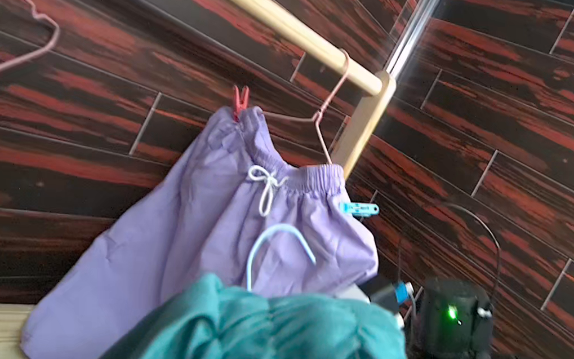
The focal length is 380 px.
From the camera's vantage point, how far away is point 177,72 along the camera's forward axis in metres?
0.665

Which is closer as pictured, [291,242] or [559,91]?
[291,242]

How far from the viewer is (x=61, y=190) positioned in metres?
0.666

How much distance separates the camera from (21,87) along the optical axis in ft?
1.870

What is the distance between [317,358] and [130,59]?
61.5 cm

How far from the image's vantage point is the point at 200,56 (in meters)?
0.670

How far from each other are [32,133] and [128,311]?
0.898 feet

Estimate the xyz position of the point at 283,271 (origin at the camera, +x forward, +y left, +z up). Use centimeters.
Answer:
(50.7, -0.1, -10.9)

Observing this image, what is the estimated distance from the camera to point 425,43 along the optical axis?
35.66 inches

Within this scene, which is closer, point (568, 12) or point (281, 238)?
point (281, 238)

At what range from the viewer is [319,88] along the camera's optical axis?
33.52 inches

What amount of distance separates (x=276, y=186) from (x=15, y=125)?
34.5 centimetres

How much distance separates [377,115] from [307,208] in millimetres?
200

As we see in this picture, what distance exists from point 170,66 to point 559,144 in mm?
727

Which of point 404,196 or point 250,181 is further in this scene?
point 404,196

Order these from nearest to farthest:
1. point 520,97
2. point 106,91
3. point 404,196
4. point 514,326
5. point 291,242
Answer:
point 291,242, point 106,91, point 514,326, point 520,97, point 404,196

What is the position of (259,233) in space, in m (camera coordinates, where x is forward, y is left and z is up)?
(0.526, 0.030, -0.066)

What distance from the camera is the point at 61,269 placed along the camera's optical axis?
735mm

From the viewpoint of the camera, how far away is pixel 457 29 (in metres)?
0.850

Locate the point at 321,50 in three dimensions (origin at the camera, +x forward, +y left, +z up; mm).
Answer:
(506, -50, 163)

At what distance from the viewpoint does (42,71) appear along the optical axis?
0.572 meters

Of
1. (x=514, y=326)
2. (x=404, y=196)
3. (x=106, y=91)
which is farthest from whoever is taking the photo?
(x=404, y=196)

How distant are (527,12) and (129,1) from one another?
2.541ft
